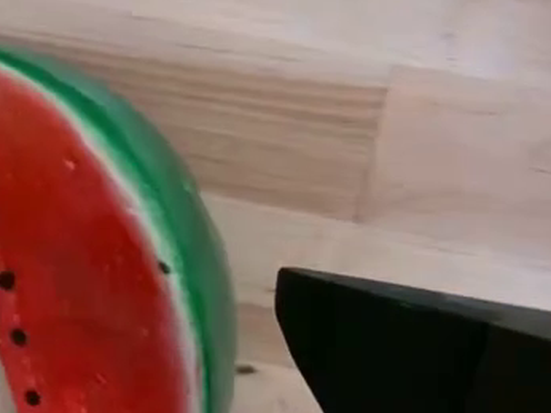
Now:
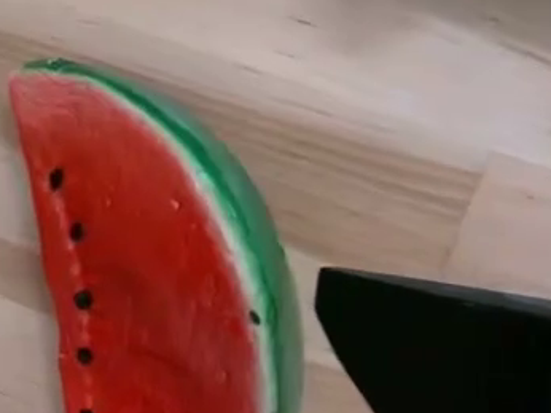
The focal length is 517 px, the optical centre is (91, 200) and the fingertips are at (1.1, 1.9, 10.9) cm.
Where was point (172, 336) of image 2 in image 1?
[92, 301]
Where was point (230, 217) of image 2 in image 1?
[127, 170]
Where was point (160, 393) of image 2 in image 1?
[90, 360]
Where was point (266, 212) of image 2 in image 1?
[173, 160]
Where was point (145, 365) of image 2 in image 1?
[73, 335]
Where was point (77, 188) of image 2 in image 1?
out of view
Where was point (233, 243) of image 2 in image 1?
[133, 196]
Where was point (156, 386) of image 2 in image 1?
[86, 354]
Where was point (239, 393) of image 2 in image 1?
[160, 344]
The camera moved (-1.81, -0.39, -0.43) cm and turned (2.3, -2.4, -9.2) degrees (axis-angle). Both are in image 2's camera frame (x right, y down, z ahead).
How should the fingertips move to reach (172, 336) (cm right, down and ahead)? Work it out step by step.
Match in image 1: (92, 301)
Lens distortion: small
With the camera's turn undone = (92, 301) rotated by (-2.3, 2.4, 9.2) degrees = (96, 323)
Parallax in x = 96 - 172 = -76 px
Pixels from centre = 96 - 91 = 5 px
Depth = (focal length * move right - pixels from centre * move ahead) / parallax = (517 * (-1.81) - 5 * (-0.43)) / (-76) = (-935.77 - (-2.15)) / (-76) = -933.62 / (-76) = 12.3 cm
Right of the camera = (x - centre x) * depth / focal length = (172 - 91) * 12.3 / 517 = 1.9 cm
Down from the camera = (y - centre y) * depth / focal length = (336 - 200) * 12.3 / 517 = 3.2 cm
Offset = (right, down, depth) - fingertips = (1.9, 3.2, 12.3) - (1.1, 1.9, 10.9) = (0.8, 1.3, 1.4) cm
Between the fingers? maybe
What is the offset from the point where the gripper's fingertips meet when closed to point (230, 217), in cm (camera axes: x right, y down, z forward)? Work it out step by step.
Match in image 1: (127, 170)
Lens distortion: small
With the camera's turn undone = (127, 170) rotated by (-2.3, 2.4, 9.2) degrees = (151, 199)
Parallax in x = 151 - 230 = -79 px
Pixels from centre = 151 - 91 = 60 px
Depth = (focal length * move right - pixels from centre * move ahead) / parallax = (517 * (-1.81) - 60 * (-0.43)) / (-79) = (-935.77 - (-25.8)) / (-79) = -909.97 / (-79) = 11.5 cm
Right of the camera = (x - centre x) * depth / focal length = (230 - 91) * 11.5 / 517 = 3.1 cm
Down from the camera = (y - centre y) * depth / focal length = (217 - 200) * 11.5 / 517 = 0.4 cm
Offset = (right, down, depth) - fingertips = (3.1, 0.4, 11.5) - (1.1, 1.9, 10.9) = (2.0, -1.5, 0.6) cm
Between the fingers? maybe
